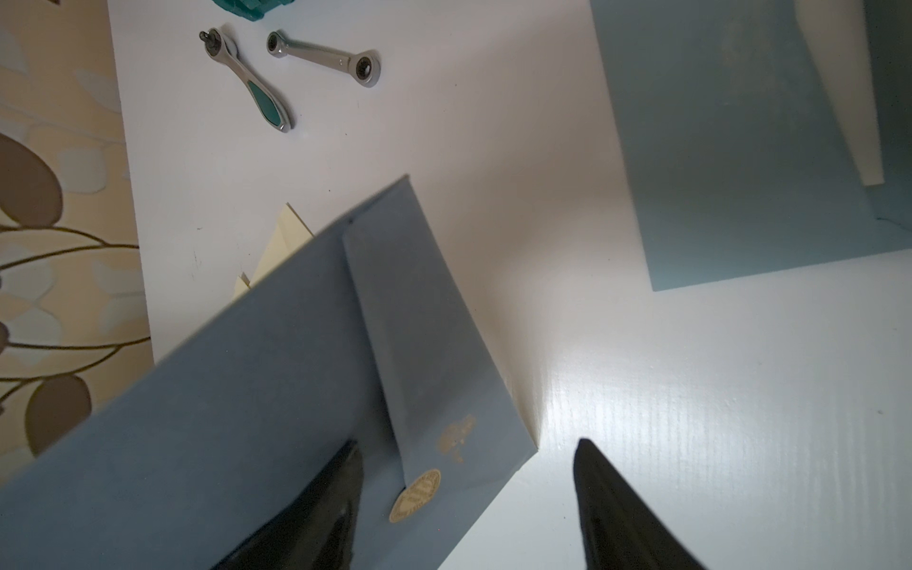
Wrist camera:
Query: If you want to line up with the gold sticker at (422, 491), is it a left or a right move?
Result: left
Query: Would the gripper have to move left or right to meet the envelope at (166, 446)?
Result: left
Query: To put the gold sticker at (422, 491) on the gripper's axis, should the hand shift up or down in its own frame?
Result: down
